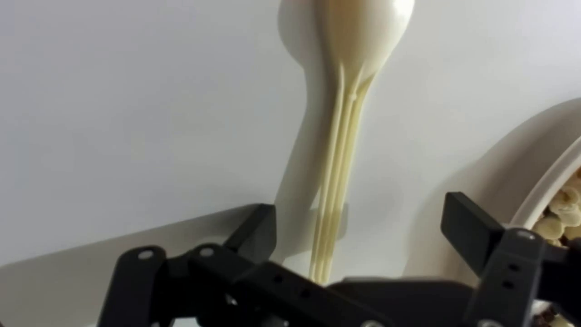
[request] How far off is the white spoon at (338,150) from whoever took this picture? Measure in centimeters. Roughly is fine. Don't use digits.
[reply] Fifteen centimetres.
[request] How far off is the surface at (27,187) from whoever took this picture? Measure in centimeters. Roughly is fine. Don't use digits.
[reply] Twelve centimetres.
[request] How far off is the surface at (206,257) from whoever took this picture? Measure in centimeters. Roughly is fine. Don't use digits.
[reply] Eleven centimetres.
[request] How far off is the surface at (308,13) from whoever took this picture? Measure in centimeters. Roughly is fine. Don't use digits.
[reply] Thirteen centimetres.
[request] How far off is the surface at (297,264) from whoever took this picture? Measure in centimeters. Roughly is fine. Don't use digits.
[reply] Seventeen centimetres.
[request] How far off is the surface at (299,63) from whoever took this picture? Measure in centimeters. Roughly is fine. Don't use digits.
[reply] Thirteen centimetres.
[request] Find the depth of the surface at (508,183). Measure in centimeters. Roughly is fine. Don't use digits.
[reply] Nineteen centimetres.
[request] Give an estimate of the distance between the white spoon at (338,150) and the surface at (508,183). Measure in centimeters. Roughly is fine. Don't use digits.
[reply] Twelve centimetres.
